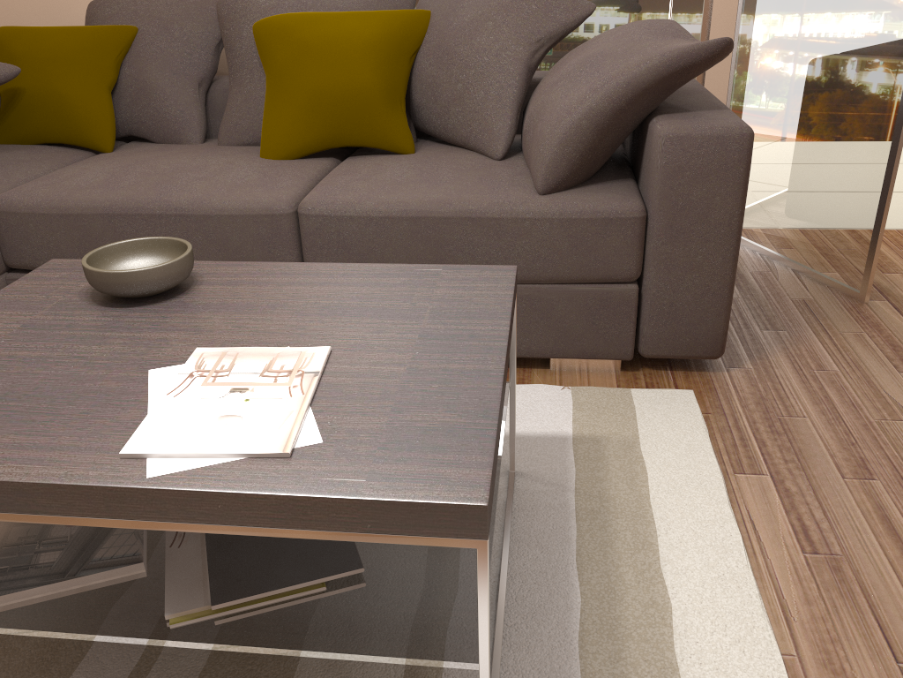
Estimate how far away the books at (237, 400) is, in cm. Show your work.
Opposite edges: (122, 456), (329, 347)
Real size ≈ 37.0 cm
Size in the image = √((329 − 122)² + (456 − 347)²) = 234 px
Focal length ≈ 780 px
Distance = focal length × real size / size in the image = 780 × 37.0 / 234 = 123.3 cm
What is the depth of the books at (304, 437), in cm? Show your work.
Opposite edges: (146, 463), (319, 427)
Real size ≈ 27.7 cm
Size in the image = √((319 − 146)² + (463 − 427)²) = 177 px
Distance = focal length × real size / size in the image = 780 × 27.7 / 177 = 122.1 cm
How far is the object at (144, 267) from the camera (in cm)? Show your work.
Opposite edges: (85, 276), (193, 258)
Real size ≈ 23.3 cm
Size in the image = √((193 − 85)² + (276 − 258)²) = 109 px
Distance = focal length × real size / size in the image = 780 × 23.3 / 109 = 166.7 cm
